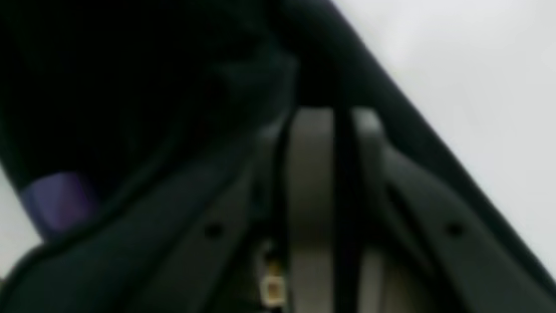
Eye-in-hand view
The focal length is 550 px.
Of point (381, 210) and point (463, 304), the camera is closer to point (463, 304).
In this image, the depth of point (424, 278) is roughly 3.0 in.
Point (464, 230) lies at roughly 3.2 in from the camera.
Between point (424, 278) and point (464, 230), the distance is 0.4 in.
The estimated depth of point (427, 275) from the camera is 3.0 in.
